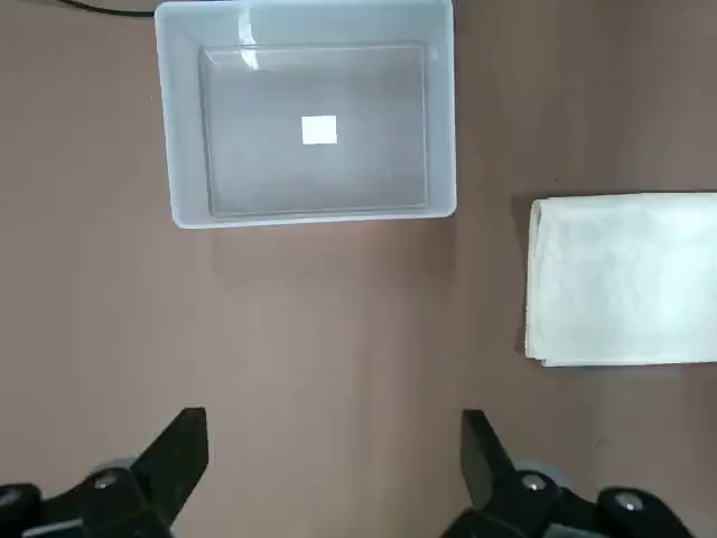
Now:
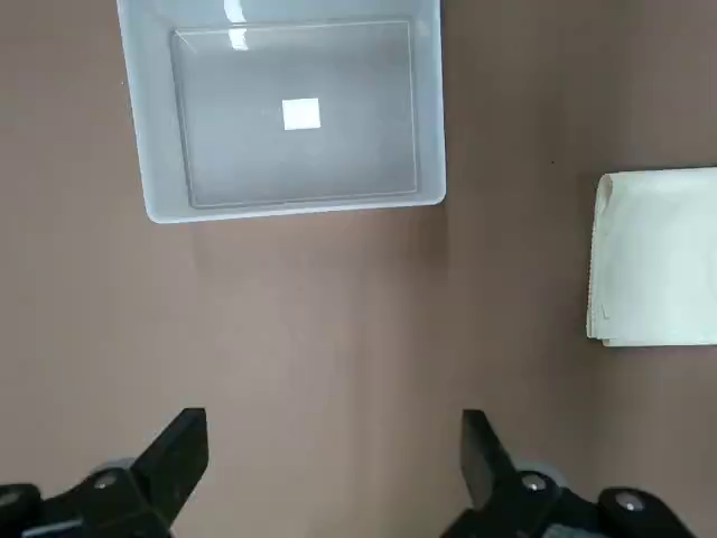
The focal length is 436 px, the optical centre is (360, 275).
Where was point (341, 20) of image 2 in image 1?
[359, 44]
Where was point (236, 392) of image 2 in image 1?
[246, 395]
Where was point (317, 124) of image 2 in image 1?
[334, 140]
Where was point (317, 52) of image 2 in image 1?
[336, 73]
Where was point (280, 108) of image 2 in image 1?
[299, 124]
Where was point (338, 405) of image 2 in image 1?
[345, 410]
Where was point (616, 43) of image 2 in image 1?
[617, 72]
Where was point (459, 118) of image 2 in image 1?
[468, 138]
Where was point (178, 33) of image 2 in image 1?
[206, 52]
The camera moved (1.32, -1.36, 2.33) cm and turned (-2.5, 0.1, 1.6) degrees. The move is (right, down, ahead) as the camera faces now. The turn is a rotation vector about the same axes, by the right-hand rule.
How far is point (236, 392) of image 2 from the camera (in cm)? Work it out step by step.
In image 1: (246, 395)
Lens distortion: small
With the camera's turn undone = (246, 395) rotated by (2.5, -0.1, -1.6) degrees = (250, 378)
Shift in x = 250 − 236 = 14 px
Pixels from centre = 250 − 360 = -110 px
Depth = (focal length × move right − pixels from centre × move ahead) / shift = (436 × 1.32 − (-110) × 2.33) / 14 = (575.52 − (-256.3)) / 14 = 831.82 / 14 = 59.4 cm
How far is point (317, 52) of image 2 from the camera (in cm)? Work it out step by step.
In image 1: (336, 73)
Lens distortion: small
With the camera's turn undone = (336, 73) rotated by (2.5, -0.1, -1.6) degrees = (329, 50)
Shift in x = 329 − 317 = 12 px
Pixels from centre = 329 − 360 = -31 px
Depth = (focal length × move right − pixels from centre × move ahead) / shift = (436 × 1.32 − (-31) × 2.33) / 12 = (575.52 − (-72.23)) / 12 = 647.75 / 12 = 54.0 cm
